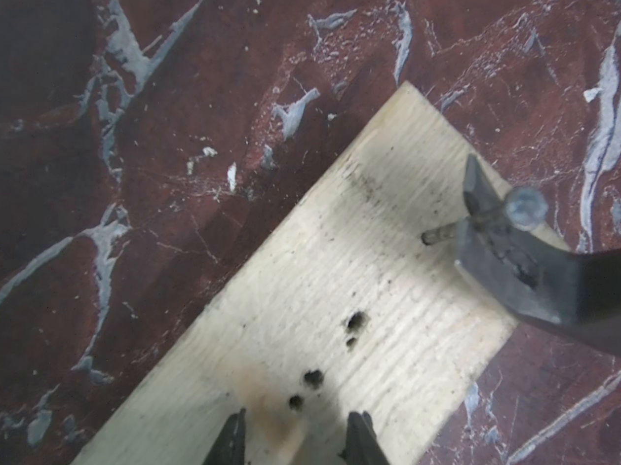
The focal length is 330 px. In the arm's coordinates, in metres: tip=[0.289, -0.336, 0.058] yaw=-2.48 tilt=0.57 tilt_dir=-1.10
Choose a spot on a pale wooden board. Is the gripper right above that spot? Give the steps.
Pale wooden board: at (333, 303)
Where the gripper would land: (294, 421)
Gap right in the picture ≈ 0.012 m
Gap up in the picture ≈ 0.034 m
Picture right, in the arm's axes = (cos(yaw), sin(yaw)) = (cos(-2.48), sin(-2.48)) = (-0.789, -0.614)
Picture up, in the arm's axes = (-sin(yaw), cos(yaw)) = (0.614, -0.789)
Move = gap right · picture right + gap up · picture up = 0.012 · (-0.789, -0.614) + 0.034 · (0.614, -0.789) = (0.011, -0.034) m
Target = tip + move = (0.289, -0.336) + (0.011, -0.034) = (0.300, -0.370) m
Length of the move = √(0.011² + (-0.034)²) = 0.036 m
Lined up (within 0.02 m)? 0.036 ≥ 0.02, so no
